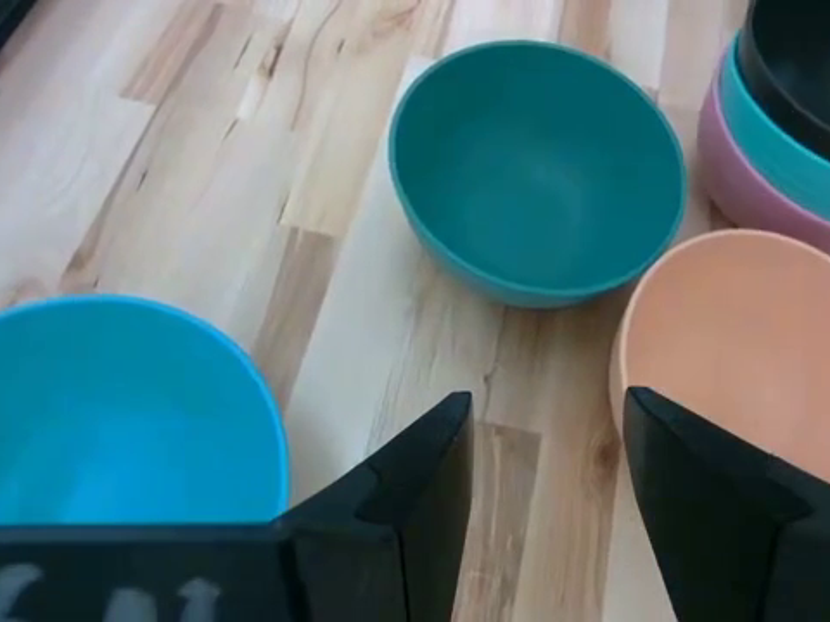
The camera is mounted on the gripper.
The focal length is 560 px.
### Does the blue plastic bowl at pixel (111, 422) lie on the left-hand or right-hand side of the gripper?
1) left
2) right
1) left

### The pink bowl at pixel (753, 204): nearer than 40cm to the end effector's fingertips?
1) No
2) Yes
2) Yes

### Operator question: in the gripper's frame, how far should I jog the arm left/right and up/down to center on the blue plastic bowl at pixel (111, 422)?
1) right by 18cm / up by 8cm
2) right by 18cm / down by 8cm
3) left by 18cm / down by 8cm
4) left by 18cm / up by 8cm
3) left by 18cm / down by 8cm

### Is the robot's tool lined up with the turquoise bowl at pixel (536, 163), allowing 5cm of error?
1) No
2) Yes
2) Yes

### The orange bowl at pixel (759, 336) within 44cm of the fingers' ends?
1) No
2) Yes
2) Yes

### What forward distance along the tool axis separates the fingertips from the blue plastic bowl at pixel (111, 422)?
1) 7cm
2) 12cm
2) 12cm

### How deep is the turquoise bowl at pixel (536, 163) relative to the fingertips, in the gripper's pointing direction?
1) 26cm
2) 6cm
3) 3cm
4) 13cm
1) 26cm

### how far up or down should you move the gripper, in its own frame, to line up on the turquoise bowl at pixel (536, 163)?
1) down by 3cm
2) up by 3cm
2) up by 3cm

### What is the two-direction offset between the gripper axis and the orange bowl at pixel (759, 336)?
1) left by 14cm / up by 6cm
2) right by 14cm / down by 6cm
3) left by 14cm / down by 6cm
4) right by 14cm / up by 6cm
2) right by 14cm / down by 6cm

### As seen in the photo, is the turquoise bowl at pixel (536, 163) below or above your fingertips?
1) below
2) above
2) above

